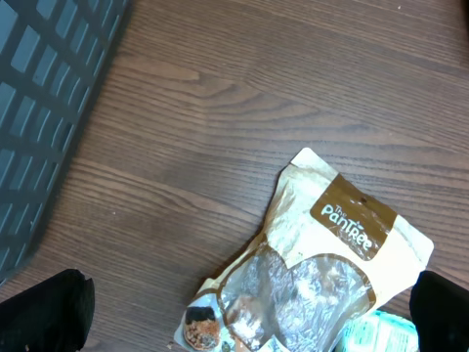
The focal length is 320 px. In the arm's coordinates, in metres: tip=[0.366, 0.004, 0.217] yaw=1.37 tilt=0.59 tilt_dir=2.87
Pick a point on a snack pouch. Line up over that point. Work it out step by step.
Snack pouch: at (323, 268)
Spot straight below the gripper: (229, 239)
Offset right in the image ≈ 0.084 m
Offset up in the image ≈ -0.022 m
Image right, in the arm's axes = (cos(yaw), sin(yaw)) = (cos(1.37), sin(1.37)) = (0.199, 0.980)
Image up, in the arm's axes = (-sin(yaw), cos(yaw)) = (-0.980, 0.199)
Move = offset right × image right + offset up × image up = 0.084 × (0.199, 0.980) + (-0.022) × (-0.980, 0.199) = (0.038, 0.078) m
Target = tip + move = (0.366, 0.004) + (0.038, 0.078) = (0.404, 0.082) m
Length of the move = √(0.038² + 0.078²) = 0.087 m
Lined up before the move (within 0.02 m)? 0.087 ≥ 0.02, so no
